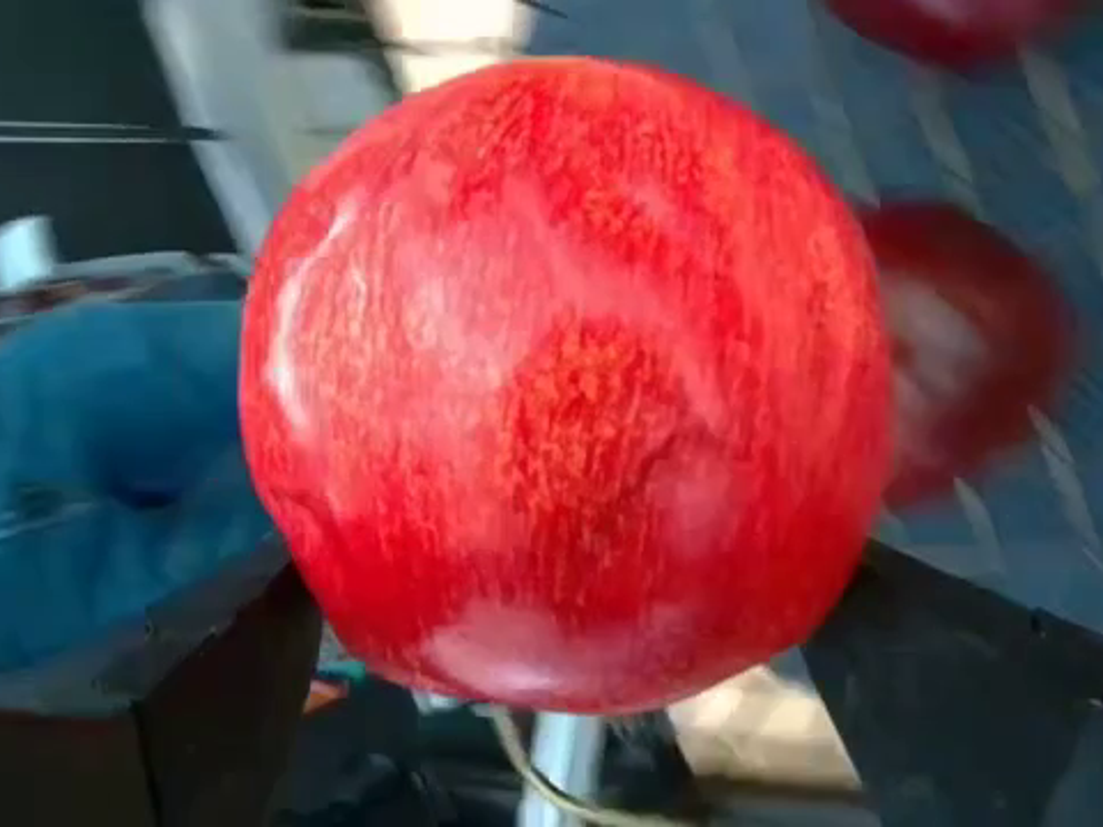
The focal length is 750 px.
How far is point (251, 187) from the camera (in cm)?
217.2
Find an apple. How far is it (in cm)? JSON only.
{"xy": [973, 42], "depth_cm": 17.1}
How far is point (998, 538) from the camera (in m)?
0.23
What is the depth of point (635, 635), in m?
0.07
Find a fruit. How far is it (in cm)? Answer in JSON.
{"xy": [571, 412], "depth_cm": 7.0}
